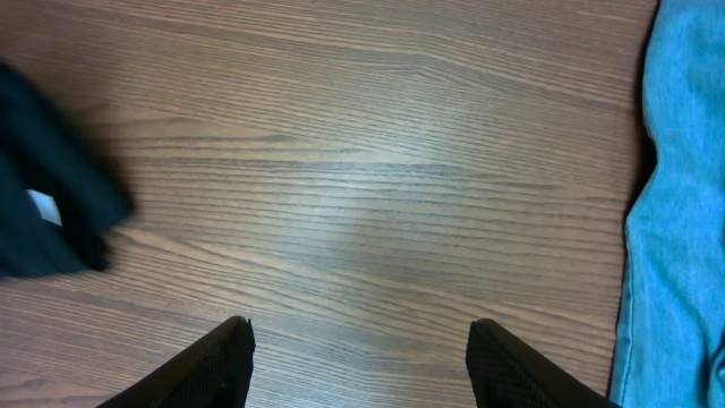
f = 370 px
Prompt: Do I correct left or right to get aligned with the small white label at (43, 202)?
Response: Left.

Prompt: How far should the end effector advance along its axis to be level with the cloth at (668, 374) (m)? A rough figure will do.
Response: Roughly 0.17 m.

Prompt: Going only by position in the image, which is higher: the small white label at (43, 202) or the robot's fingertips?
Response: The small white label at (43, 202).

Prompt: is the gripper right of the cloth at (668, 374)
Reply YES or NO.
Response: NO.

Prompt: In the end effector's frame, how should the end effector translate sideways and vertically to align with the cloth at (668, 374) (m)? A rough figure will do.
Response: Right: 0.28 m, down: 0.21 m.

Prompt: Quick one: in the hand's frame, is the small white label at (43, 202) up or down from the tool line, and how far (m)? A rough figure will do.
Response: Down: 0.06 m.

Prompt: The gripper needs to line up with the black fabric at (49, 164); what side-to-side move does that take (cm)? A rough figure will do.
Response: Left: 26 cm.

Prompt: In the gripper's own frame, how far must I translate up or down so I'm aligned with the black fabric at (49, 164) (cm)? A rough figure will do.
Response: Down: 3 cm.

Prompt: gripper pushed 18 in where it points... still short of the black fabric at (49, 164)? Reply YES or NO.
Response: NO.

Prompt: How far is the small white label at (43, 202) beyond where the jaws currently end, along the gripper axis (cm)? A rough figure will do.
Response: Roughly 21 cm.

